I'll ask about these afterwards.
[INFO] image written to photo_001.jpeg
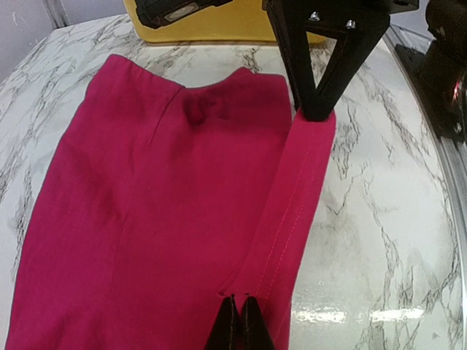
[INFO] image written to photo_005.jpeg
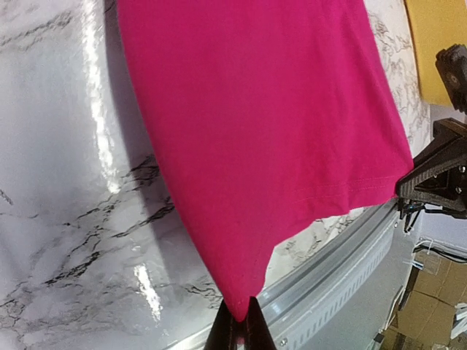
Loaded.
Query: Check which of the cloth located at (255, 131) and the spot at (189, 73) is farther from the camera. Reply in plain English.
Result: The cloth located at (255, 131), I'd say.
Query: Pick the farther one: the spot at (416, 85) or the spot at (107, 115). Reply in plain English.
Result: Probably the spot at (416, 85).
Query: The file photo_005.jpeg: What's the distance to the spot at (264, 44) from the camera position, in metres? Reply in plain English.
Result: I'd estimate 0.123m.
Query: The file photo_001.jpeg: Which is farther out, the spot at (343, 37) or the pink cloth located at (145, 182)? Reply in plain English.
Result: The pink cloth located at (145, 182), I'd say.
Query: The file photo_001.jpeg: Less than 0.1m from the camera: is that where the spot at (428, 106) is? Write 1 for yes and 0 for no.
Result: 0
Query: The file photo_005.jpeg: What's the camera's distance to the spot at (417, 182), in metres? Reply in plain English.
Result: 0.169m.
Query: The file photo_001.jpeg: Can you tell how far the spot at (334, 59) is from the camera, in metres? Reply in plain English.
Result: 0.132m.
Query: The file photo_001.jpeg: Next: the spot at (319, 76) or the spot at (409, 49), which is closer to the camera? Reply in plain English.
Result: The spot at (319, 76) is nearer the lens.
